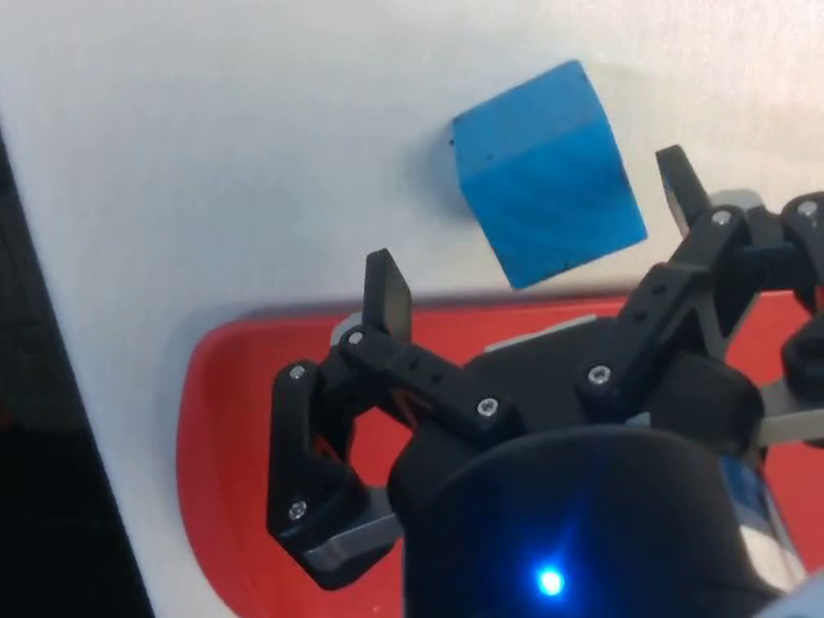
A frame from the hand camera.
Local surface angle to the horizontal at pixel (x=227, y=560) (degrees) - 7°
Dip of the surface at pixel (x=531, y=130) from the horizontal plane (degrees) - 88°
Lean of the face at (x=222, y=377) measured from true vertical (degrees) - 45°
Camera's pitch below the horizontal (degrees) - 54°
